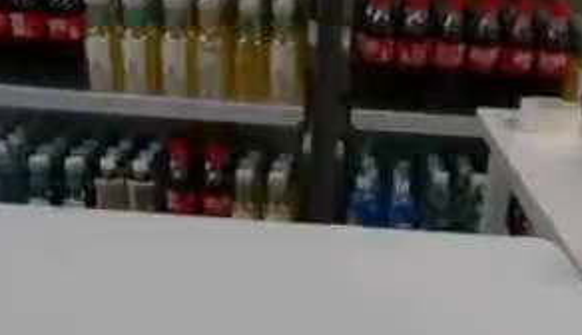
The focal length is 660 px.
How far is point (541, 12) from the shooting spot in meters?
1.319

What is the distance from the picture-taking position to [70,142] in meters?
1.593

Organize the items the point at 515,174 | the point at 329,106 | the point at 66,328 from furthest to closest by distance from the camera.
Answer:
the point at 329,106
the point at 515,174
the point at 66,328

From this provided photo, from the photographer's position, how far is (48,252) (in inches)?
22.08

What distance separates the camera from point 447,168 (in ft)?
4.868

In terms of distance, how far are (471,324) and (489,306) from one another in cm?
3.5

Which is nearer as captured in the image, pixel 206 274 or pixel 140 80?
pixel 206 274

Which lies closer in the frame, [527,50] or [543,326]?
[543,326]

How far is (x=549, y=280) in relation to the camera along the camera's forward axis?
542 millimetres

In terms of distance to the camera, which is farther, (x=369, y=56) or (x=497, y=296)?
(x=369, y=56)

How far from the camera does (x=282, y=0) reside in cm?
136.0

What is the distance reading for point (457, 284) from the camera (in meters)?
0.528

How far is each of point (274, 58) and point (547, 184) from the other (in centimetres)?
70.7

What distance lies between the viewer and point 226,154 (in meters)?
1.460

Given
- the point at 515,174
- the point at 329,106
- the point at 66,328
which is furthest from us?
the point at 329,106

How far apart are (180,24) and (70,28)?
0.213 m

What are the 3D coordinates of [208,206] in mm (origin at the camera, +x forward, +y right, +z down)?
(1436, -171, 85)

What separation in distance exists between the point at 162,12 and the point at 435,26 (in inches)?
21.73

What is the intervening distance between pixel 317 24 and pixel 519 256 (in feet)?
2.439

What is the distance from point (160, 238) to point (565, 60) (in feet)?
3.315

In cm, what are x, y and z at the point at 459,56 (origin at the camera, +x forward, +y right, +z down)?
(132.5, 33.9, -22.0)

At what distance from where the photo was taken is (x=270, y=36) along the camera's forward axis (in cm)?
138.2

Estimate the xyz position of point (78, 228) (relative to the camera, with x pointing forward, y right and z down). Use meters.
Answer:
(0.606, -0.185, 0.055)
